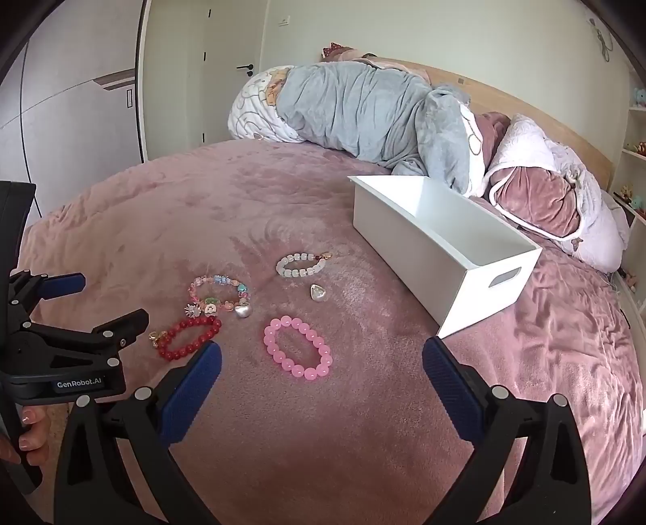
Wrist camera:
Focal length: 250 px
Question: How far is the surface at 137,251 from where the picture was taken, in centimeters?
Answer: 34.4

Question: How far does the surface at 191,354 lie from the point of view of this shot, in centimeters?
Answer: 23.3

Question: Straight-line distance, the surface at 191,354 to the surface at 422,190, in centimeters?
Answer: 49.2

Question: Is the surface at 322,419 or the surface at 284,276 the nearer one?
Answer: surface at 322,419

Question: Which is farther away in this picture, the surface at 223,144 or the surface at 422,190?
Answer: surface at 223,144

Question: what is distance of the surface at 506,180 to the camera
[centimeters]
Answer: 61.6

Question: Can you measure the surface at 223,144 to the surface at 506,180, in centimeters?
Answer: 101.6

